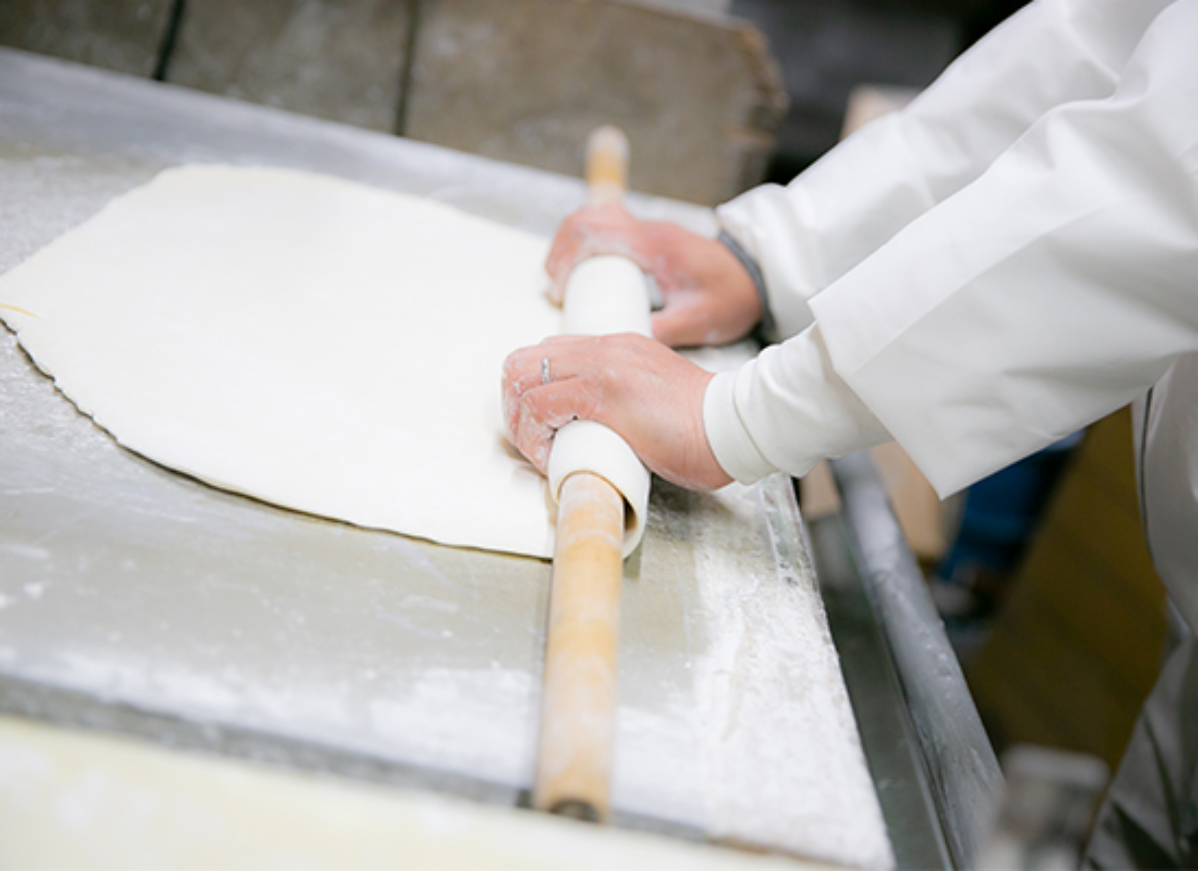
| distance camera to the rolling pin at pixel (587, 538) | 33.4 inches |
